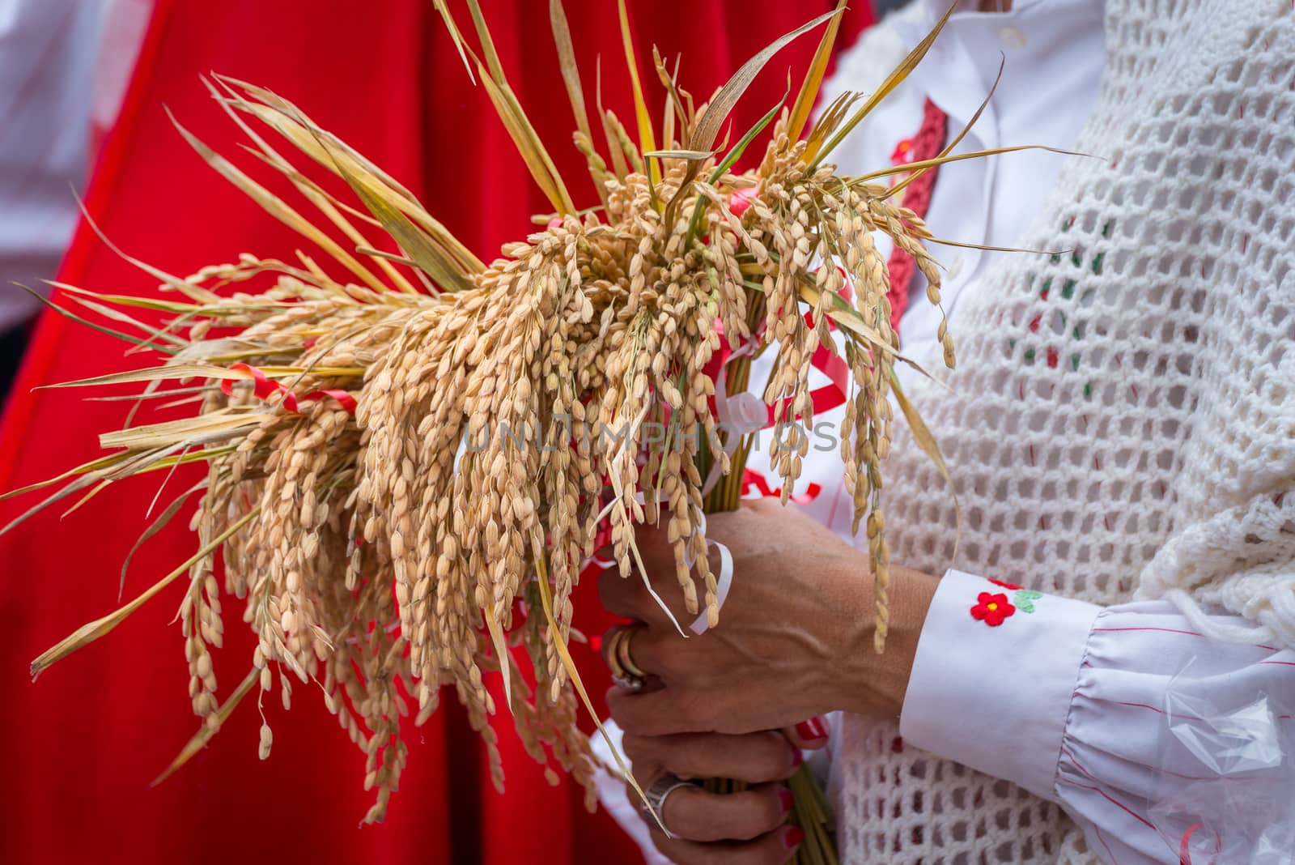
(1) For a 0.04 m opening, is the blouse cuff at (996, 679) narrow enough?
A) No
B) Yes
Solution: A) No
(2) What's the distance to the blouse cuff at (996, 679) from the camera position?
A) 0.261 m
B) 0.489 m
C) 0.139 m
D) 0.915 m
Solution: B) 0.489 m
